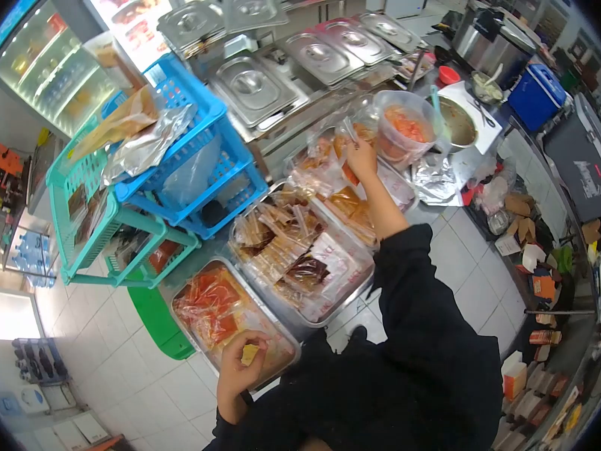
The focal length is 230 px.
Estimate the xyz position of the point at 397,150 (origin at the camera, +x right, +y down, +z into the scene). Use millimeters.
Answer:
(217, -168, 466)

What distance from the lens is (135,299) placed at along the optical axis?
28.13 inches

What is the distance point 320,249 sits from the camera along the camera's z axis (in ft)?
1.767

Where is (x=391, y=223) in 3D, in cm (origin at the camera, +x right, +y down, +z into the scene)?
(15.6, -0.3, 37.5)

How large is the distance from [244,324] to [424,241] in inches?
17.01

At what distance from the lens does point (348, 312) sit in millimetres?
1262

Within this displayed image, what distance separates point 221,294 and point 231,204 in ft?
0.762

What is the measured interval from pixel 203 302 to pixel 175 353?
0.401 meters

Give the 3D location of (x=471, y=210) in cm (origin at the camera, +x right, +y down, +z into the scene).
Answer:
(118.1, -9.9, 127.9)

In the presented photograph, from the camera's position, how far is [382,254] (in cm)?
36.1

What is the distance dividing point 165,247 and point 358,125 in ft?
2.080

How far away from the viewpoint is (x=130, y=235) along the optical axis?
40.9cm

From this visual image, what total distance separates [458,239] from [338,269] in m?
1.306

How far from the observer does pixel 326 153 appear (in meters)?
0.575

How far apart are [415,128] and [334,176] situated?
0.245 metres

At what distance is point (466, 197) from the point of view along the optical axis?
48.69 inches

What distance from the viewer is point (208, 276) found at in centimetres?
51.9

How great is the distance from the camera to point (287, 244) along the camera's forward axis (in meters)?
0.493
